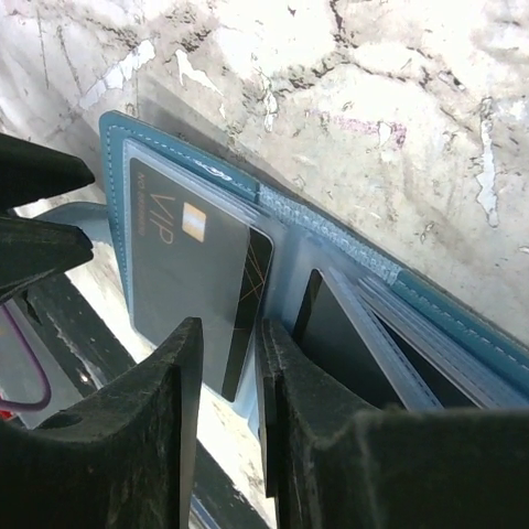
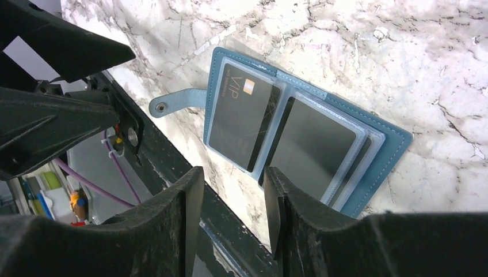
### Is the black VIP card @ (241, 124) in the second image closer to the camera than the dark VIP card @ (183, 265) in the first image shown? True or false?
false

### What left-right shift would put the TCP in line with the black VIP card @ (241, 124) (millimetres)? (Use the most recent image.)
4 to the right

